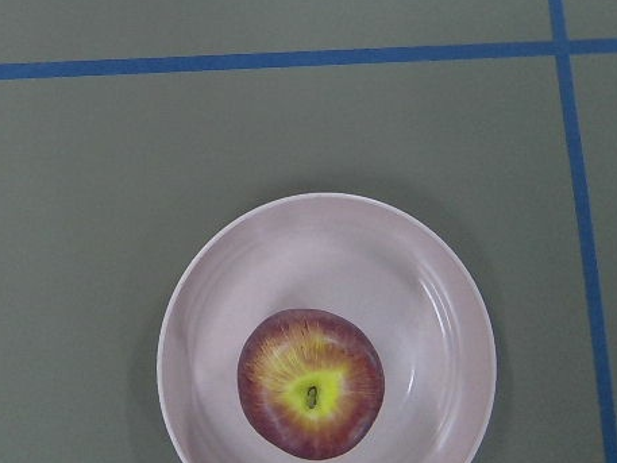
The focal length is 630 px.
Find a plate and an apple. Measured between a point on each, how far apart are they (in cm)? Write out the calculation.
Plate: at (351, 257), depth: about 39.6 cm
Apple: at (309, 371), depth: about 32.2 cm
Gap in the image plane: about 6.3 cm
Depth gap = 39.6 - 32.2 = 7.4 cm
Total distance = sqrt(gap in the image plane^2 + depth gap^2) = sqrt(6.3^2 + 7.4^2) = 9.7 cm
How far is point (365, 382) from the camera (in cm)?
32.2
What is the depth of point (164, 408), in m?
0.358
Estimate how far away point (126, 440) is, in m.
0.381
